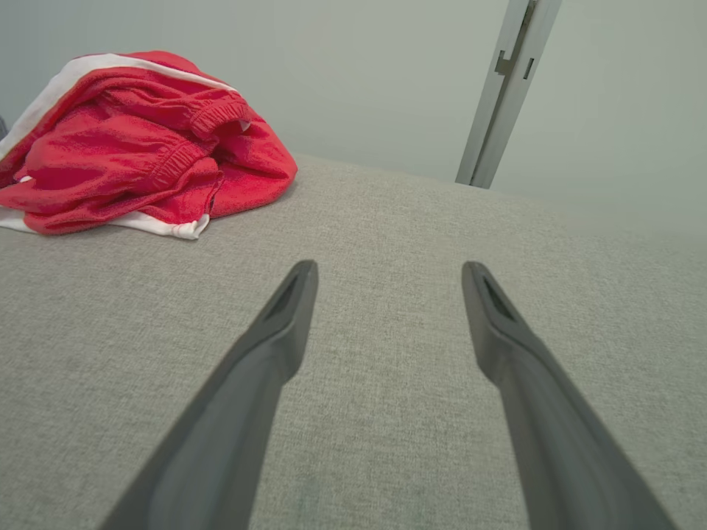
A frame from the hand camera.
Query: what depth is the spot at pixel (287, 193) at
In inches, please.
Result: 13.6 in
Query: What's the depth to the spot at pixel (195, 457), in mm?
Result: 59 mm
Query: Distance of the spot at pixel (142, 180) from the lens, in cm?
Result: 26.9 cm
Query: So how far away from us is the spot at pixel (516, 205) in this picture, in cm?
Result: 40.8 cm
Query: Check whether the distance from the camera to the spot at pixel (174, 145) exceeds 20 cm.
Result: Yes
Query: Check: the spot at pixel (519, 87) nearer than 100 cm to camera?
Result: Yes
